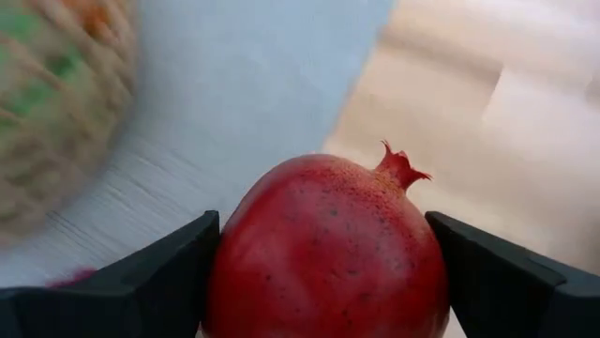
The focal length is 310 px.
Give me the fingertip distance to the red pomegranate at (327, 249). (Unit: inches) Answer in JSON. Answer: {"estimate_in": 1.3}
